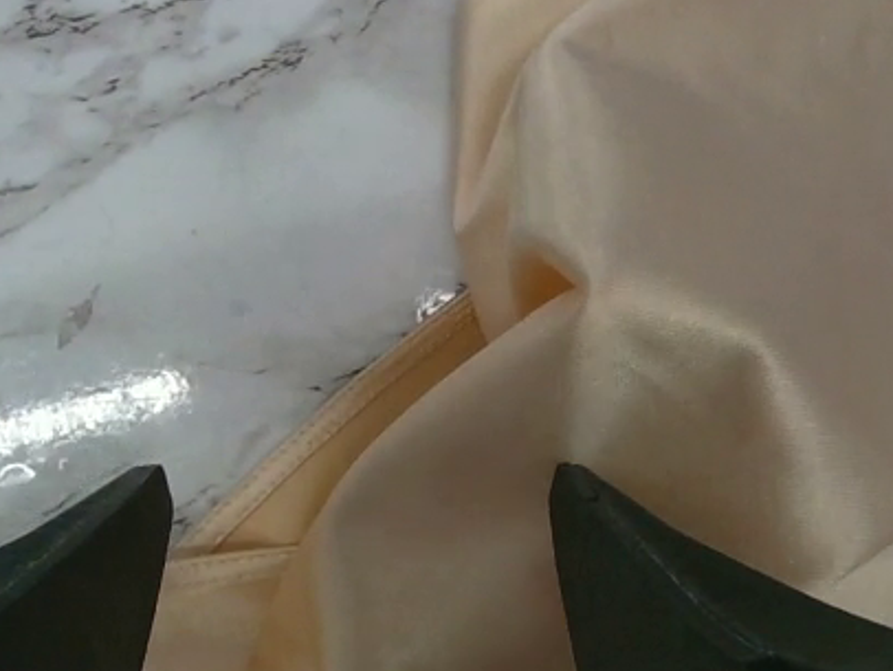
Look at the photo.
<question>How far forward along the tool axis does the cloth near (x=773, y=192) sit relative to the gripper's fingertips?
A) 4.8 inches
B) 2.5 inches</question>
<answer>B) 2.5 inches</answer>
<question>which way to nudge the arm for the cloth, left or right
A) left
B) right</question>
<answer>B) right</answer>
